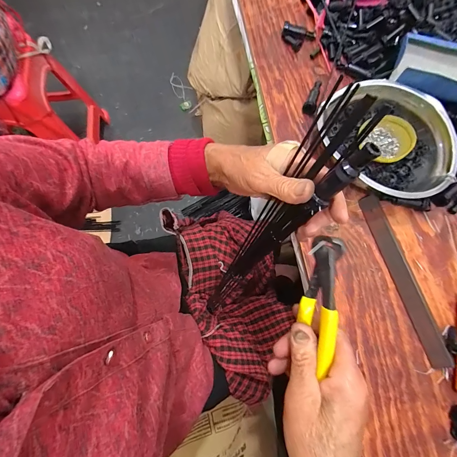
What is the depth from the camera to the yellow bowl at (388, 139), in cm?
43.2
